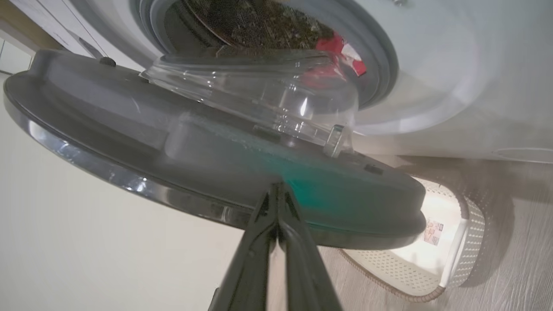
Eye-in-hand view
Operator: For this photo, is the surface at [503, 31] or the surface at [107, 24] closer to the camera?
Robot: the surface at [503, 31]
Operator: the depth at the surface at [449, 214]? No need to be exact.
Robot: roughly 48 cm
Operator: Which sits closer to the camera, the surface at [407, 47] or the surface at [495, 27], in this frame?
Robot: the surface at [495, 27]
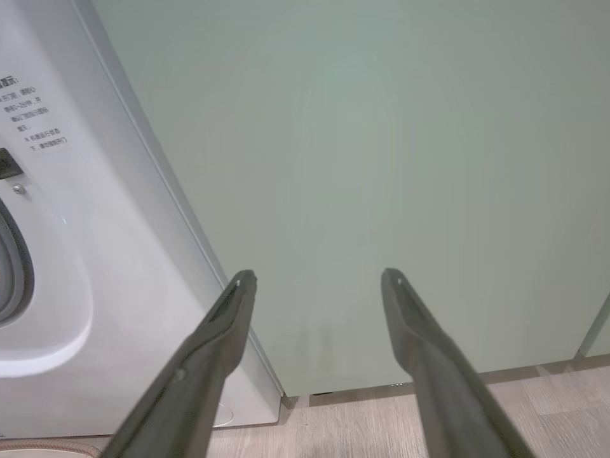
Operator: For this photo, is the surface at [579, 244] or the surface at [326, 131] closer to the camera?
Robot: the surface at [326, 131]
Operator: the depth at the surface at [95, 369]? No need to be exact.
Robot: roughly 40 cm
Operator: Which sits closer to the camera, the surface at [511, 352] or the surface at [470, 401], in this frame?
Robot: the surface at [470, 401]
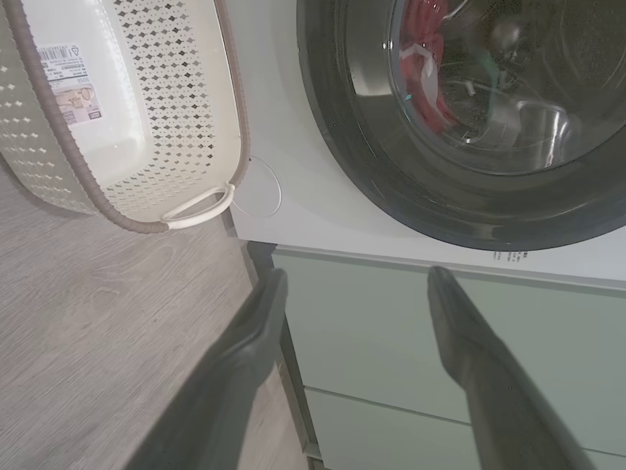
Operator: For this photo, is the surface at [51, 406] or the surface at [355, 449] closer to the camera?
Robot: the surface at [51, 406]
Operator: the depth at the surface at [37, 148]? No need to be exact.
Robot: roughly 35 cm
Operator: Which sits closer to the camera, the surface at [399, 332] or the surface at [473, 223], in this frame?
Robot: the surface at [473, 223]
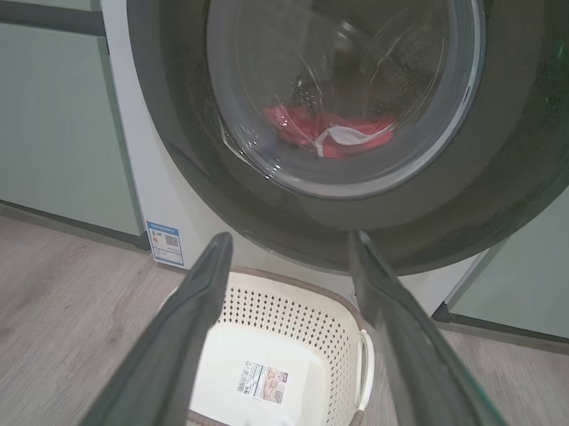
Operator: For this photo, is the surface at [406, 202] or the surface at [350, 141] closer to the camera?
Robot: the surface at [406, 202]
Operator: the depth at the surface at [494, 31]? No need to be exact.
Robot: roughly 29 cm
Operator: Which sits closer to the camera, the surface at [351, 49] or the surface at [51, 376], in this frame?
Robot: the surface at [351, 49]
